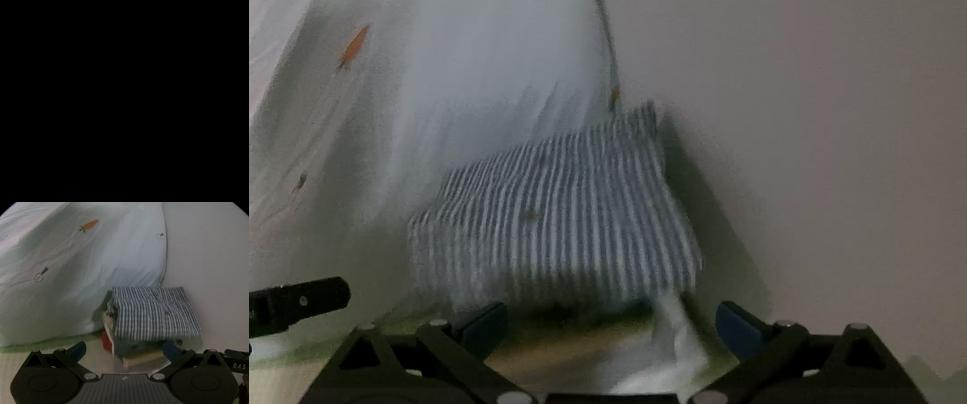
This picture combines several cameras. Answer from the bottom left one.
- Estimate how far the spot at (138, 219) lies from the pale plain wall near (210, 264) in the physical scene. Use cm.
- Approx. 29.0 centimetres.
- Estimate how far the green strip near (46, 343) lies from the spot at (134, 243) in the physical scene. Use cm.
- Approx. 55.2 centimetres.
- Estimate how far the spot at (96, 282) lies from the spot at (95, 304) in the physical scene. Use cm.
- Approx. 9.2 centimetres.
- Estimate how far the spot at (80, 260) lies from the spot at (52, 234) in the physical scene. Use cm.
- Approx. 12.9 centimetres.
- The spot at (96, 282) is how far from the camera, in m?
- Approx. 0.383 metres.
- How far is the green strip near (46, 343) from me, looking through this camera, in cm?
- Approx. 42.7 centimetres.
